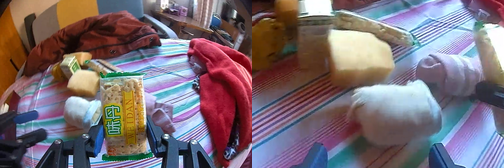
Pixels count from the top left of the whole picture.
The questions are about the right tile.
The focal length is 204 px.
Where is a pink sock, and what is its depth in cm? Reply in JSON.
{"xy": [448, 73], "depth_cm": 20.6}
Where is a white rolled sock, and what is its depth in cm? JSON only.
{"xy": [395, 112], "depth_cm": 15.7}
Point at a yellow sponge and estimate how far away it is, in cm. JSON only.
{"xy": [359, 59], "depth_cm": 18.4}
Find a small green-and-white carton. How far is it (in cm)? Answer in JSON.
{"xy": [313, 23], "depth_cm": 16.1}
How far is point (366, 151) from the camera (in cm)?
17.4
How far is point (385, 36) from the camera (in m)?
0.225
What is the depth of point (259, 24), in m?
0.165
